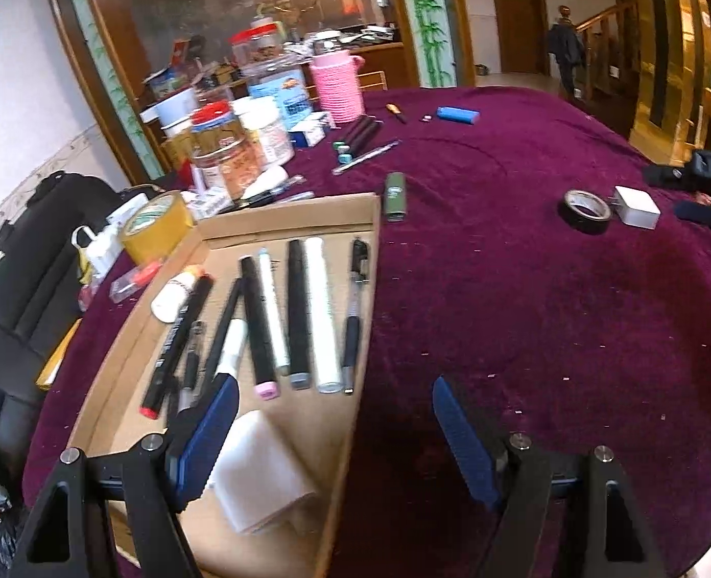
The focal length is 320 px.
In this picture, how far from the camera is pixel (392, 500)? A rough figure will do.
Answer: 0.14 meters.
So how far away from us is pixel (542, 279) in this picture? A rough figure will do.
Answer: 0.22 meters.
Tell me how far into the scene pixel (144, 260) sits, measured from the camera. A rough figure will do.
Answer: 0.33 meters.
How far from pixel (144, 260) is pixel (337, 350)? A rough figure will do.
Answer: 0.30 meters.
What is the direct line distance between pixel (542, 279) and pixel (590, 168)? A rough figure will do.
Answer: 0.26 meters.
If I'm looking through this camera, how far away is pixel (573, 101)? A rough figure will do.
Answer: 2.15 meters.
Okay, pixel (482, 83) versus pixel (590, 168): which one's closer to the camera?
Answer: Pixel (590, 168).
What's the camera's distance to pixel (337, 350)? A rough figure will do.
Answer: 0.19 meters.
